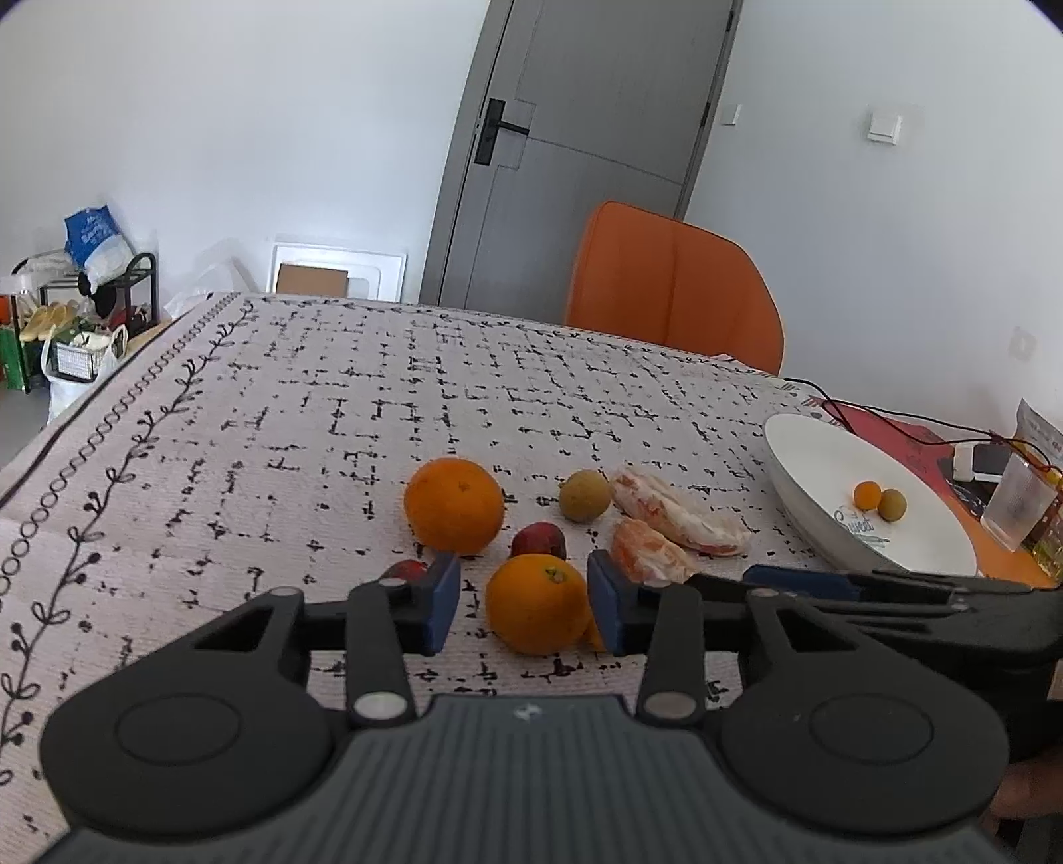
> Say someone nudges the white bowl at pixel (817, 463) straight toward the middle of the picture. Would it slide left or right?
Left.
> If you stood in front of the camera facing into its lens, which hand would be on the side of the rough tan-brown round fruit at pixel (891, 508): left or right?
Left.
